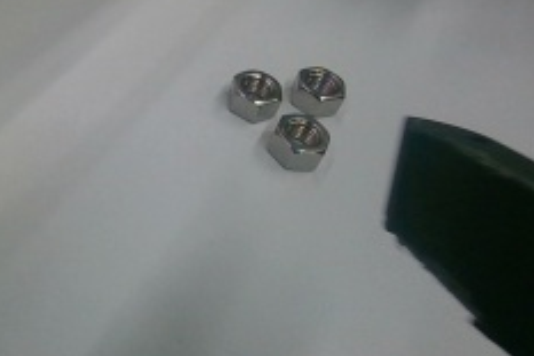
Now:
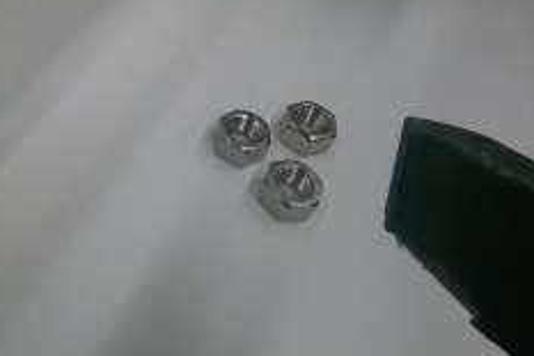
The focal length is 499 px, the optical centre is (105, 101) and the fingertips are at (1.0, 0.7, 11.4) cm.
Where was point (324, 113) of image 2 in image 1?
[333, 78]
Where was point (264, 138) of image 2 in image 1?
[276, 96]
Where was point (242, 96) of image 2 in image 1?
[257, 60]
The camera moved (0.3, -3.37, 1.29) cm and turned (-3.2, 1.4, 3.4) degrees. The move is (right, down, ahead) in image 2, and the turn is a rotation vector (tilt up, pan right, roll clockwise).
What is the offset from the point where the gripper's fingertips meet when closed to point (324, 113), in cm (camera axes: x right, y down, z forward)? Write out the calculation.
In image 1: (333, 78)
Lens distortion: small
Corrected for the turn = (333, 78) rotated by (3.2, -1.4, -3.4) degrees = (317, 37)
Parallax in y = 37 - 113 = -76 px
Pixels from centre = 37 - 101 = -64 px
Depth = (focal length * move down - pixels from centre * move ahead) / parallax = (499 * (-3.37) - (-64) * 1.29) / (-76) = (-1681.63 - (-82.56)) / (-76) = -1599.07 / (-76) = 21.0 cm
Right of the camera = (x - centre x) * depth / focal length = (324 - 105) * 21.0 / 499 = 9.2 cm
Down from the camera = (y - centre y) * depth / focal length = (113 - 101) * 21.0 / 499 = 0.5 cm
Offset = (right, down, depth) - fingertips = (9.2, 0.5, 21.0) - (1.0, 0.7, 11.4) = (8.2, -0.2, 9.6) cm
Would the fingertips close on that exact spot? no
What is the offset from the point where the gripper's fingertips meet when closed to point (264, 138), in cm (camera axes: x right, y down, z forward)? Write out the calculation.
In image 1: (276, 96)
Lens distortion: small
Corrected for the turn = (276, 96) rotated by (3.2, -1.4, -3.4) degrees = (262, 59)
Parallax in y = 59 - 138 = -79 px
Pixels from centre = 59 - 101 = -42 px
Depth = (focal length * move down - pixels from centre * move ahead) / parallax = (499 * (-3.37) - (-42) * 1.29) / (-79) = (-1681.63 - (-54.18)) / (-79) = -1627.45 / (-79) = 20.6 cm
Right of the camera = (x - centre x) * depth / focal length = (264 - 105) * 20.6 / 499 = 6.6 cm
Down from the camera = (y - centre y) * depth / focal length = (138 - 101) * 20.6 / 499 = 1.5 cm
Offset = (right, down, depth) - fingertips = (6.6, 1.5, 20.6) - (1.0, 0.7, 11.4) = (5.6, 0.8, 9.2) cm
Would the fingertips close on that exact spot? no
